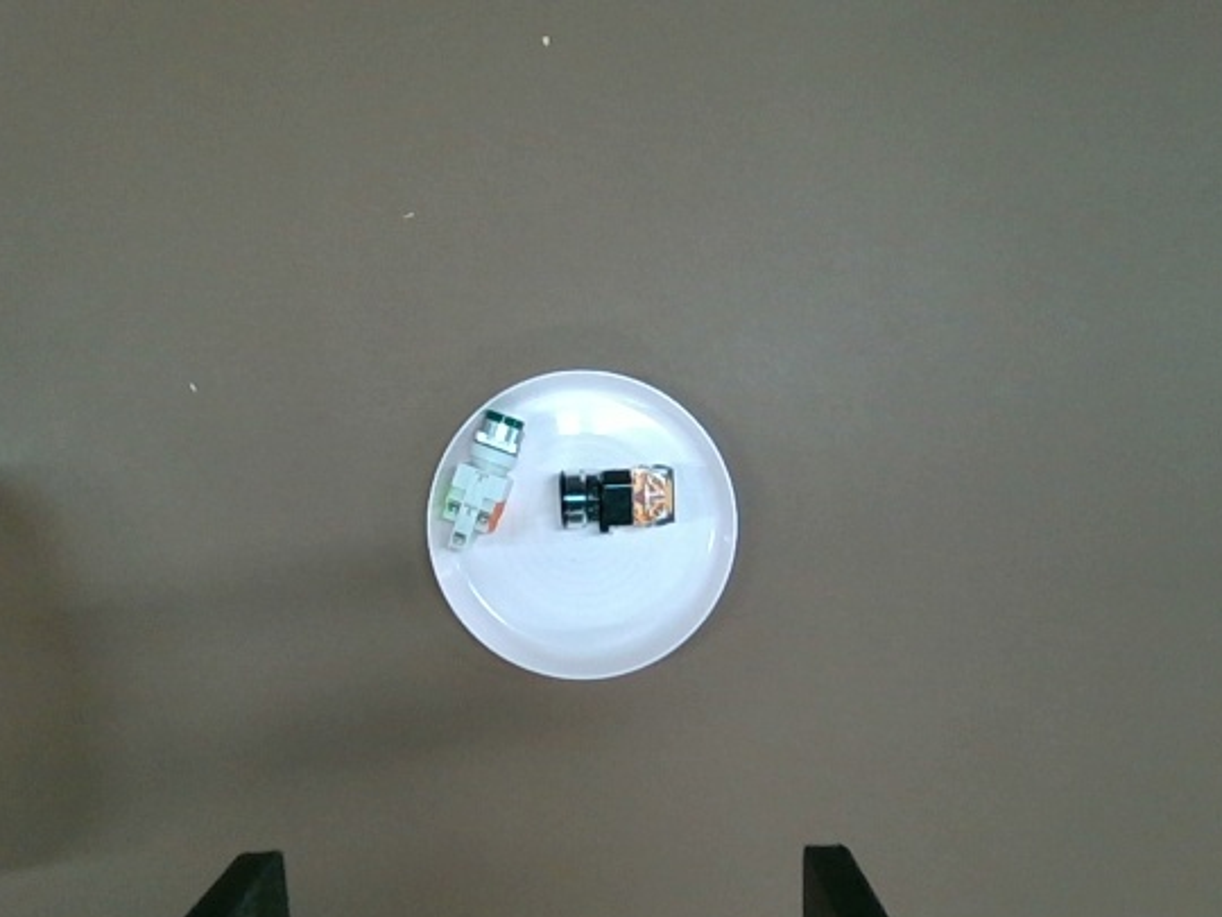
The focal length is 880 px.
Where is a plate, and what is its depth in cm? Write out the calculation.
Location: (564, 601)
Edges: (428, 525), (736, 525)
Span in the image = 736 - 428 = 308 px
True span ~ 18.4 cm
Distance from the camera = focal length * true span / span in the image = 880 * 18.4 / 308 = 52.6 cm
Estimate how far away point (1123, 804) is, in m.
0.556
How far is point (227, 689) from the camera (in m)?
0.549
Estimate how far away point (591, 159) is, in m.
0.516
